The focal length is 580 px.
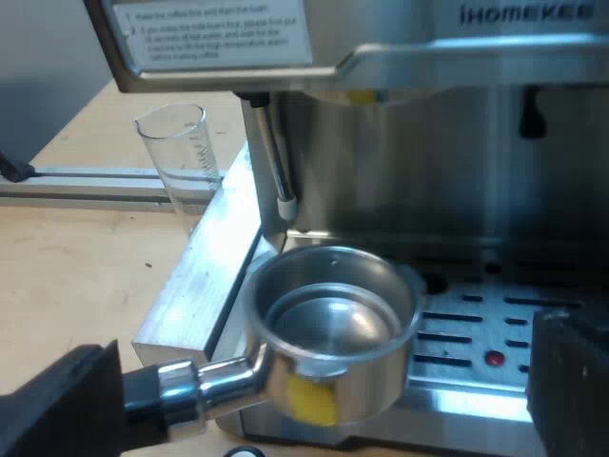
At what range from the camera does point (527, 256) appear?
37.1 centimetres

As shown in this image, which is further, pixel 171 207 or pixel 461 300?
pixel 171 207

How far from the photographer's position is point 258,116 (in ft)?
1.148

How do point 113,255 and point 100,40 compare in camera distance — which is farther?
point 113,255

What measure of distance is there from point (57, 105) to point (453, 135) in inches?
44.84

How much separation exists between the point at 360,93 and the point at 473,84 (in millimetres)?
48

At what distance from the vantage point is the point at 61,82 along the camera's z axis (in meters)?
1.225

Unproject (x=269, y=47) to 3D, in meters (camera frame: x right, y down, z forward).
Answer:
(-0.015, -0.068, 0.206)

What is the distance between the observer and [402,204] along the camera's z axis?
1.260 ft

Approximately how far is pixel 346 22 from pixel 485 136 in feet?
0.568

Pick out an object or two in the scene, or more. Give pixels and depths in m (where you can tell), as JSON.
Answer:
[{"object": "metal holder", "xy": [333, 328]}, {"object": "espresso machine", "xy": [400, 190], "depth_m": 0.377}, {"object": "clear measuring glass", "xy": [181, 162]}, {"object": "drip tray", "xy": [476, 319], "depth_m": 0.339}]

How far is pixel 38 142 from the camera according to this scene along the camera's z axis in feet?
4.424

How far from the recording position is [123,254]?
1.710 ft

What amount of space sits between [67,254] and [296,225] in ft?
0.800

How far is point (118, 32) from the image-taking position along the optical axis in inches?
8.51

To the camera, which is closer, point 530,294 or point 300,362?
point 300,362

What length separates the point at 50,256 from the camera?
53.5cm

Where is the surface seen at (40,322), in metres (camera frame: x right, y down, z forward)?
(-0.220, 0.067, 0.473)
